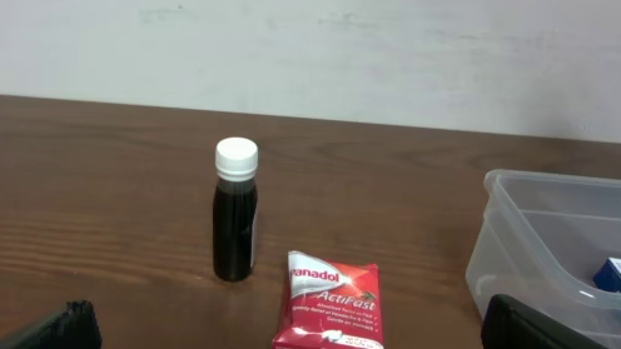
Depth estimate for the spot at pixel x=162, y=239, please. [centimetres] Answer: 35.3
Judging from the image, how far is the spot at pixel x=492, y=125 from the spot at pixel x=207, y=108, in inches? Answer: 16.7
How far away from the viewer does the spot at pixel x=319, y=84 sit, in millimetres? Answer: 576
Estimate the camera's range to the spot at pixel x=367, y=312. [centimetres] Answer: 27.0
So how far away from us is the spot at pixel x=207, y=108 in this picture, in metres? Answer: 0.587
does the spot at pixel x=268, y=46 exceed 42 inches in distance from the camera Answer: no
